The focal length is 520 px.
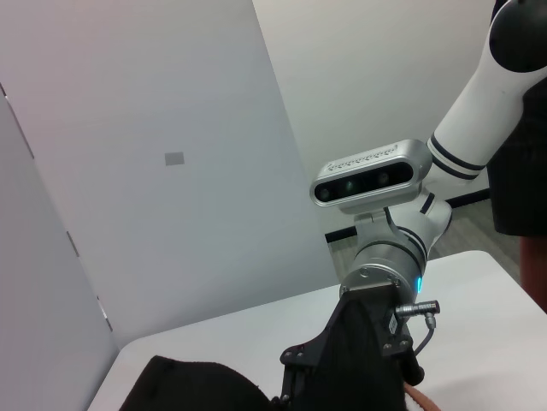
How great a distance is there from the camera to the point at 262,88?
2.766ft

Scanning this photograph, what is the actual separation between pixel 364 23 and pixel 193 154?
5.034 feet

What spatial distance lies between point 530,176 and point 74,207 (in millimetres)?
912

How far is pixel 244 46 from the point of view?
2.704 ft

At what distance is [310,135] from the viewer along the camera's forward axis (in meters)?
2.258

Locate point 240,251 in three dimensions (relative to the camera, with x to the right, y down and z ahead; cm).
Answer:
(-4.8, 7.6, 90.9)

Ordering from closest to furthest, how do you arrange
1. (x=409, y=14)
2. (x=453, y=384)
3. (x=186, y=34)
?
(x=453, y=384)
(x=186, y=34)
(x=409, y=14)

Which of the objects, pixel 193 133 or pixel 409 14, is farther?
pixel 409 14

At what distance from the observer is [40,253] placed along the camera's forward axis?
769mm

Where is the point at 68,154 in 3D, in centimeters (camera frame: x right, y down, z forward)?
(-31.7, -8.5, 83.6)

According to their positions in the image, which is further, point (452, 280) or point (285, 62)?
point (285, 62)

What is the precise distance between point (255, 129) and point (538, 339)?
19.74 inches

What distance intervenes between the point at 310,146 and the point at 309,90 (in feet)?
0.791

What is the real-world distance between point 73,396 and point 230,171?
1.349ft

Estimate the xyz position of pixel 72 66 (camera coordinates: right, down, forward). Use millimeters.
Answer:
(-299, -217, 804)

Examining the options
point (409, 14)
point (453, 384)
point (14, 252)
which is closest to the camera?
point (453, 384)

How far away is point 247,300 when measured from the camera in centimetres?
93.7

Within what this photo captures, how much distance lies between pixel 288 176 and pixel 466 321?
36.2 centimetres

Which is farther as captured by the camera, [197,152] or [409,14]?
[409,14]

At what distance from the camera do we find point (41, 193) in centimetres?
82.5

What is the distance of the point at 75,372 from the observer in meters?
0.771

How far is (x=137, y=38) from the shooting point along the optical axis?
803 mm

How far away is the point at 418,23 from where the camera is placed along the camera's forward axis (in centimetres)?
215.7
